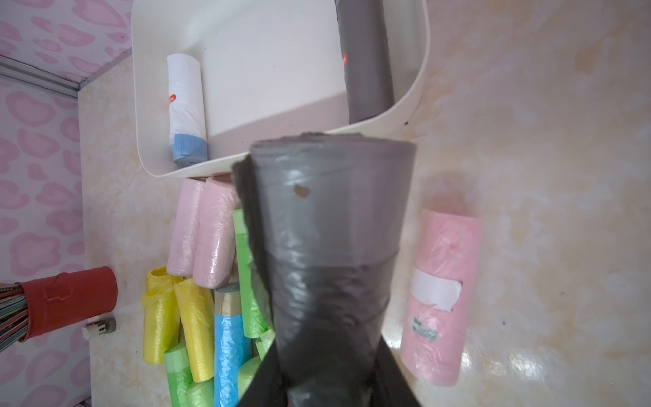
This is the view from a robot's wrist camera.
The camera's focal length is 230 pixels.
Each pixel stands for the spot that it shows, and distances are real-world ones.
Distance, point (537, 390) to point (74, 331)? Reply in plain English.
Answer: The straight-line distance between point (537, 390) and point (74, 331) is 889 mm.
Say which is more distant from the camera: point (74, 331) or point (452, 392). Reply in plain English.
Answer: Between point (74, 331) and point (452, 392), the more distant from the lens is point (74, 331).
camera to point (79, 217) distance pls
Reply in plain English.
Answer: From where the picture was taken, point (79, 217) is about 586 mm away.
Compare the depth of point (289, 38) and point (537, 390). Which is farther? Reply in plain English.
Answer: Between point (289, 38) and point (537, 390), the one lying at greater depth is point (289, 38).
